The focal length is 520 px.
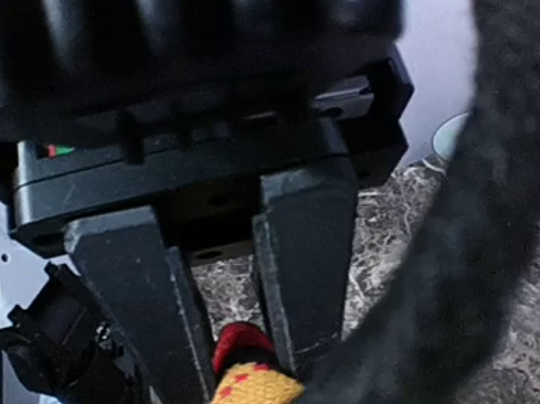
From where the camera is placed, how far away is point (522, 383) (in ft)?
1.062

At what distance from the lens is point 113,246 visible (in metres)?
0.115

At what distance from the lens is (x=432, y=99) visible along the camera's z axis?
609 millimetres

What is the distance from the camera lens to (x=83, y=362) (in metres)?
0.397

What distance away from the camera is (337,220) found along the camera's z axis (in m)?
0.122

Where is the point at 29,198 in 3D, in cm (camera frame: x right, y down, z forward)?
(-5.6, -0.1, 11.3)

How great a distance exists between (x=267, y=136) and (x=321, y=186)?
16 millimetres

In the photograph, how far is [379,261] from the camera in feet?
1.577

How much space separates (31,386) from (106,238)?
1.107 ft

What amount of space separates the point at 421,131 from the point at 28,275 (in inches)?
18.67

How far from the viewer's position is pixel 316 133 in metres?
0.115

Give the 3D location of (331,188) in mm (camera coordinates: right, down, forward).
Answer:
(14, -3, 116)

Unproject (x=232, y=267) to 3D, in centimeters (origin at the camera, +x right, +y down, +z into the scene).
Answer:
(-4.0, 7.0, 55.7)

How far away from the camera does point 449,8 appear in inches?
22.36

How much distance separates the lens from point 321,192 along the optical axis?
0.117 m
